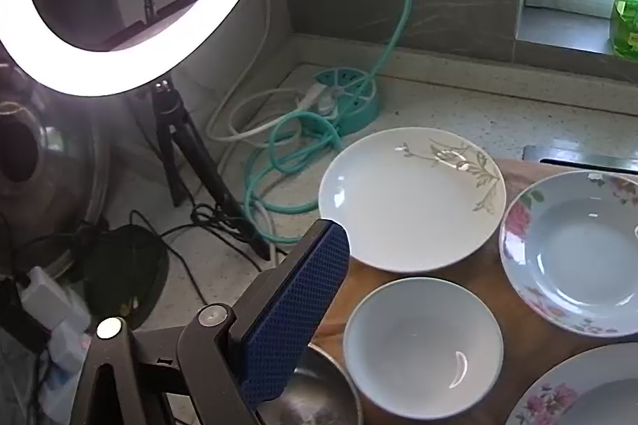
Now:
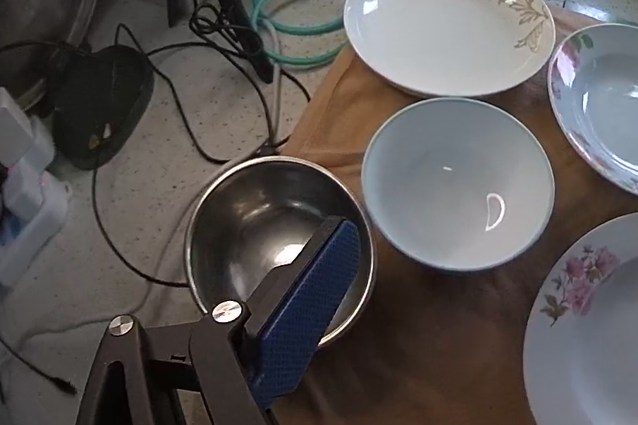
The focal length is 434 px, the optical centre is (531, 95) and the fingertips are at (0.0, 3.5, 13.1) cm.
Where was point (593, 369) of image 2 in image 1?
out of view
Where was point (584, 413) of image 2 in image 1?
out of view
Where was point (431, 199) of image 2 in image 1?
[406, 361]
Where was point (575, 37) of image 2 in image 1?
[525, 195]
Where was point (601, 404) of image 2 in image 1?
out of view
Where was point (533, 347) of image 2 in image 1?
out of view
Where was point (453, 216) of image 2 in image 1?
[427, 372]
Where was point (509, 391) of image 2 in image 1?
out of view
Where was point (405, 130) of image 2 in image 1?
[376, 309]
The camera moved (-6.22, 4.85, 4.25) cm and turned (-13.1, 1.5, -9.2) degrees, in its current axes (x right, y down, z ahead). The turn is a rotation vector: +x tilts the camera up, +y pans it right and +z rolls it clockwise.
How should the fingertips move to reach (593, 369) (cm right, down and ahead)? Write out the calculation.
Same point in image 1: out of view, so can't triangulate
Estimated depth ≈ 22.7 cm
Right of the camera ≈ 3.8 cm
Down from the camera ≈ 16.9 cm
Offset = (right, down, depth) - fingertips = (3.8, 16.9, 22.7) - (0.0, 3.5, 13.1) = (3.8, 13.4, 9.6) cm
Between the fingers? no
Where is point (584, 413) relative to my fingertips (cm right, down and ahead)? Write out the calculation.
Same point in image 1: out of view, so can't triangulate
Estimated depth ≈ 20.2 cm
Right of the camera ≈ 3.1 cm
Down from the camera ≈ 18.5 cm
Offset = (right, down, depth) - fingertips = (3.1, 18.5, 20.2) - (0.0, 3.5, 13.1) = (3.1, 15.0, 7.1) cm
Between the fingers? no
